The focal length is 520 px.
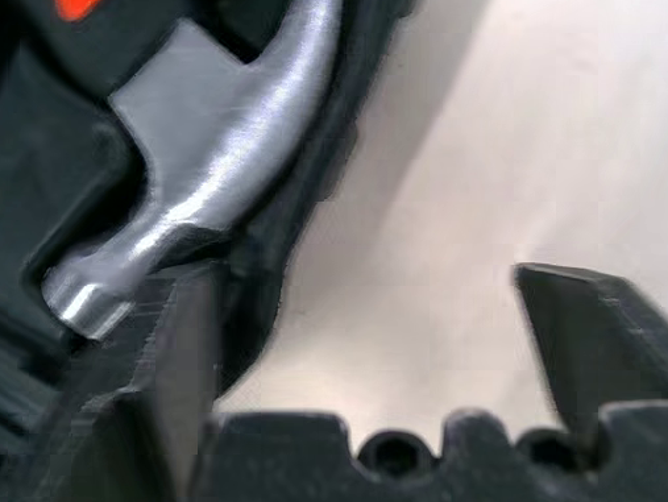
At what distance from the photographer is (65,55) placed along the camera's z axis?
3.98 inches

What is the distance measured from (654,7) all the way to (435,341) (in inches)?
3.50

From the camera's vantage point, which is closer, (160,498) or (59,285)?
(160,498)

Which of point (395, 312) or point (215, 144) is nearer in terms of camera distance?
point (215, 144)

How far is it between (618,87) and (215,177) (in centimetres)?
9.0

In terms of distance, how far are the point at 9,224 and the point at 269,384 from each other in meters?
0.066

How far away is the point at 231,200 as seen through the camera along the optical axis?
9.7cm

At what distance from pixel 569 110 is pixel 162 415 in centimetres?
10.4

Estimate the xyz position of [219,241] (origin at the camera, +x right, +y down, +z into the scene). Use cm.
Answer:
(-2.2, -0.2, 10.1)

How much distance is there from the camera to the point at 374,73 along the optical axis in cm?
9.9

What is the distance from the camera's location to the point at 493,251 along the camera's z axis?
12.0 centimetres

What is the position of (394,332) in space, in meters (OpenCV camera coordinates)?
(0.014, 0.019, 0.124)

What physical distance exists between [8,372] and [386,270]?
86 millimetres

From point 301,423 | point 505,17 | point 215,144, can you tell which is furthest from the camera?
point 505,17

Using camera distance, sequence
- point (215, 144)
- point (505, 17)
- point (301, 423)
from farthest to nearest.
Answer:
point (505, 17), point (215, 144), point (301, 423)

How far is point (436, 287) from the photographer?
0.122 meters

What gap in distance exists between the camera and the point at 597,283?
0.081 m

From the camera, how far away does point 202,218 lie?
0.320 ft

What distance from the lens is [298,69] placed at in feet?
0.313

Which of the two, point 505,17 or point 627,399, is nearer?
point 627,399

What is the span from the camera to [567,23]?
0.381ft

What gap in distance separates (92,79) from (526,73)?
92mm

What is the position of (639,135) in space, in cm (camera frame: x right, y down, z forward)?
(6.8, -2.6, 11.5)
